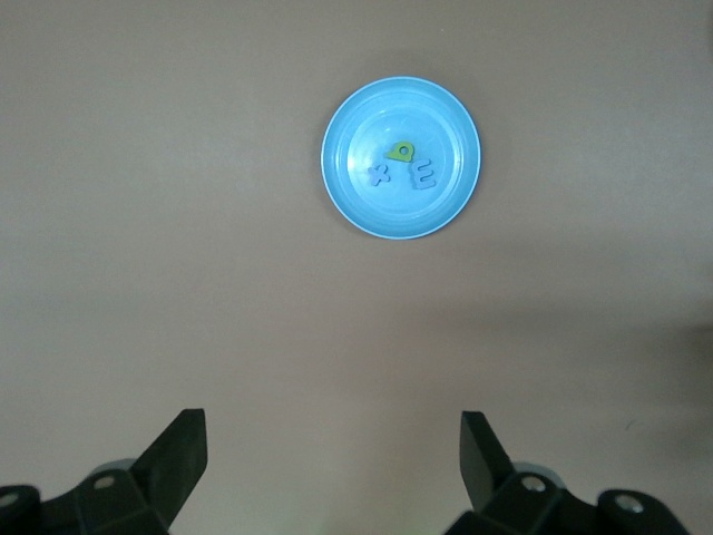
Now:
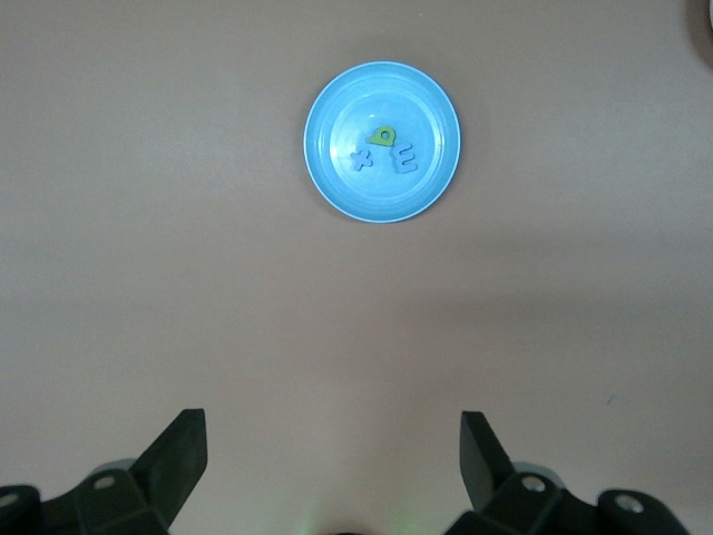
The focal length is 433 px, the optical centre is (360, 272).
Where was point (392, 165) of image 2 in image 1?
[410, 181]
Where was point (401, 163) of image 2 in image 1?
[419, 179]
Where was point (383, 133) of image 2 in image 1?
[402, 148]
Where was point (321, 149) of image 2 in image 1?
[338, 164]
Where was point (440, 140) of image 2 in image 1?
[460, 158]
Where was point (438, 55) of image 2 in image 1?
[459, 71]
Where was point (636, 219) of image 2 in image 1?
[659, 240]
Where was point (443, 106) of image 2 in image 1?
[464, 123]
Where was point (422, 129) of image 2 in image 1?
[442, 146]
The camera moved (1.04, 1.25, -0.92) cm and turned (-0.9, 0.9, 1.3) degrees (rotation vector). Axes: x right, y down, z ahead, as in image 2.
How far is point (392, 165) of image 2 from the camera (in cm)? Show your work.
In image 1: (410, 181)
Lens distortion: small
Without the rotation = (410, 181) rotated by (0.9, -0.9, -1.3) degrees = (401, 173)
Disparity in x = 401 - 392 = 9 px, too small to triangulate
Depth ≈ 56.7 cm
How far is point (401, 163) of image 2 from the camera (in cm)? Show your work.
In image 1: (419, 179)
Lens distortion: small
Without the rotation = (419, 179) rotated by (0.9, -0.9, -1.3) degrees = (410, 171)
Disparity in x = 410 - 401 = 9 px, too small to triangulate
Depth ≈ 56.5 cm
